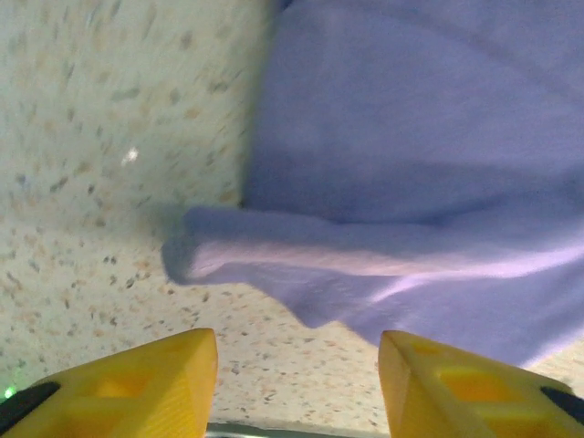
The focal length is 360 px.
**quick check: point [125, 219] or point [350, 331] closer to cam?**
point [125, 219]

**Let me know the depth of point [427, 117]. Roughly is fine. Say it as you would aloud.**
one hundred two millimetres

**Let me know the depth of point [483, 250]. Roughly is fine. Say it as you would aloud.**
one hundred twenty-two millimetres

**How much distance separates the camera from point [68, 229]? Roughly is fine. Say it as you would aloud.**
one hundred ten millimetres

